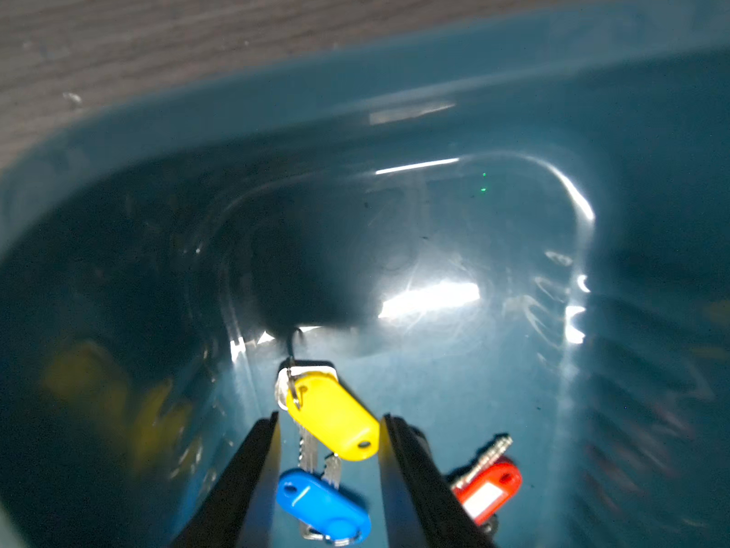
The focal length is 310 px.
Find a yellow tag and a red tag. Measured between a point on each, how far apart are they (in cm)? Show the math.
Yellow tag: at (333, 415), depth: about 11.7 cm
Red tag: at (486, 488), depth: about 13.4 cm
Difference in the image plane: about 7.7 cm
Depth difference = 13.4 - 11.7 = 1.7 cm
Total distance = sqrt(difference in the image plane^2 + depth difference^2) = sqrt(7.7^2 + 1.7^2) = 7.9 cm
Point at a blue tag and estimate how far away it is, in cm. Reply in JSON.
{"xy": [321, 500], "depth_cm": 13.3}
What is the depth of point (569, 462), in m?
0.128
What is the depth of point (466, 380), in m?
0.120
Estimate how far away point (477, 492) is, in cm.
13.4
